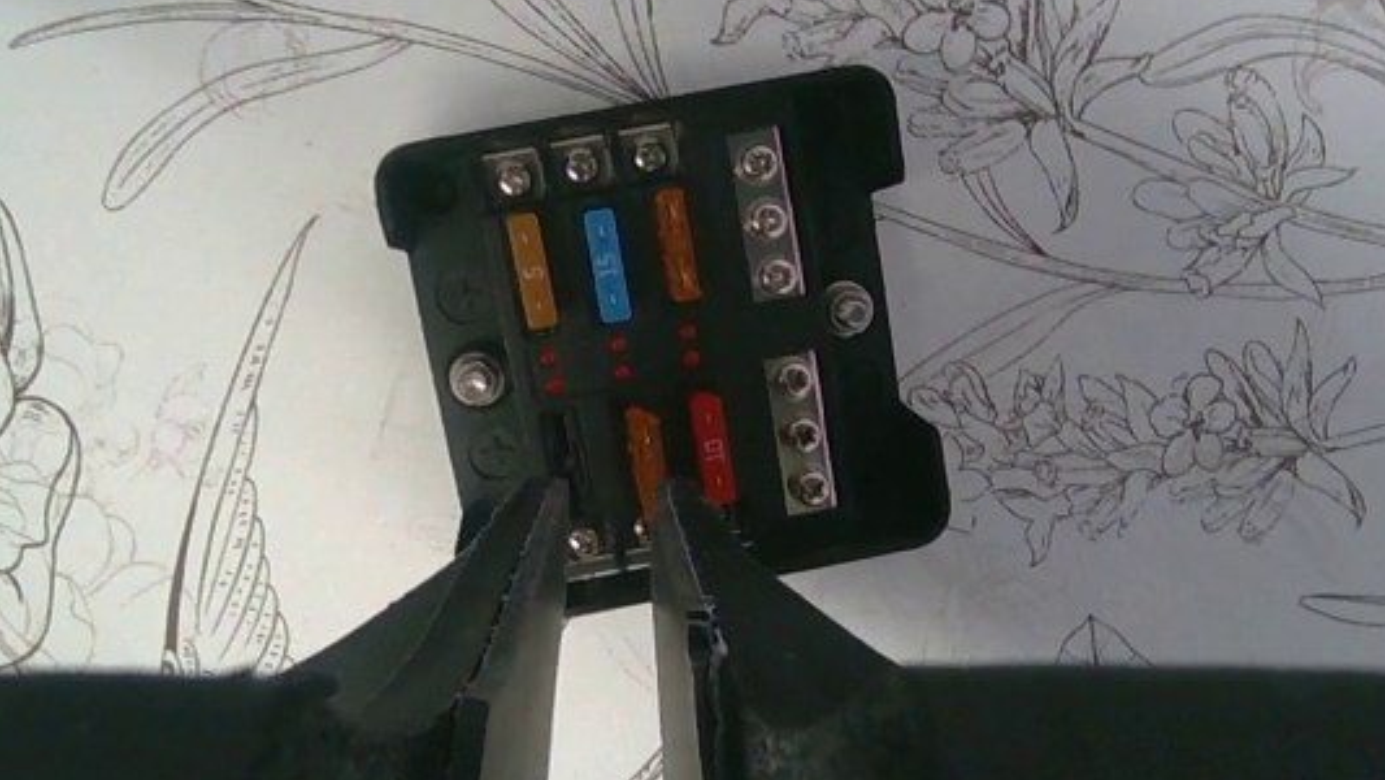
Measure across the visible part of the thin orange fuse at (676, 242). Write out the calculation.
Physical size ≈ 1.9 cm
Endpoints: (666, 188), (687, 300)
Size in the image = √((687 − 666)² + (300 − 188)²) = 114 px
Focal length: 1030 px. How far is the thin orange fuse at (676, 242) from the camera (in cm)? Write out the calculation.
Depth = focal length × physical size / size in the image = 1030 × 1.9 / 114 = 17.2 cm
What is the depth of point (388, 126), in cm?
19.7
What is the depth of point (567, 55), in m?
0.198
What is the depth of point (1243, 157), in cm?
21.0
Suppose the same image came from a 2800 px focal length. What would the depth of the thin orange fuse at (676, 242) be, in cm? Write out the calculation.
Depth = focal length × physical size / size in the image = 2800 × 1.9 / 114 = 46.7 cm
